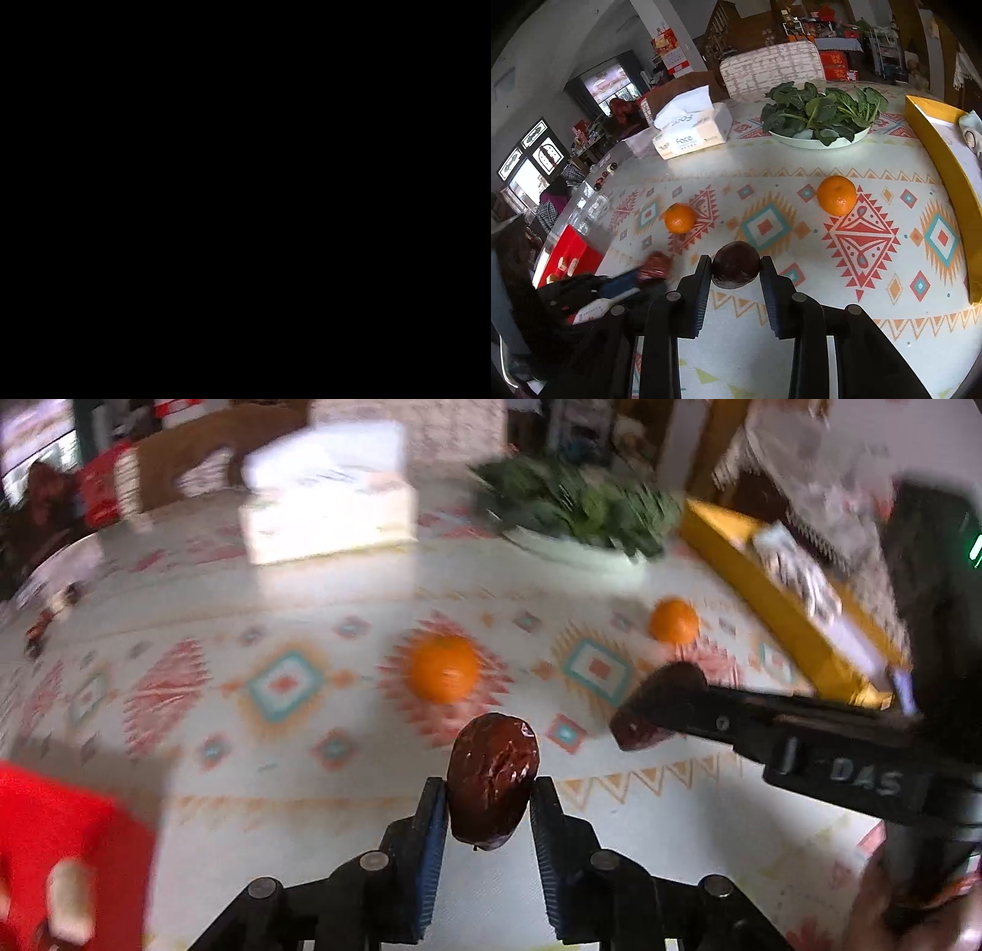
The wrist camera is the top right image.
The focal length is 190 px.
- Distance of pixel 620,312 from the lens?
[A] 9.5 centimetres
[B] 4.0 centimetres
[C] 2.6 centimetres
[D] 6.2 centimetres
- [D] 6.2 centimetres
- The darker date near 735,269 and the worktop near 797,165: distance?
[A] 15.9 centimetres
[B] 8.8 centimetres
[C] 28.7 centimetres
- [A] 15.9 centimetres
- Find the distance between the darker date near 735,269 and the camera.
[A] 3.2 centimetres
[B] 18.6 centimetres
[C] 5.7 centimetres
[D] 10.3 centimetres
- [D] 10.3 centimetres
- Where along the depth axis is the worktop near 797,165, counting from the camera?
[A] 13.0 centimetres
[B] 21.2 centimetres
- [B] 21.2 centimetres
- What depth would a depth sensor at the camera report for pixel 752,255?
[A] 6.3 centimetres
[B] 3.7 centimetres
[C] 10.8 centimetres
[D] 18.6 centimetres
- [C] 10.8 centimetres
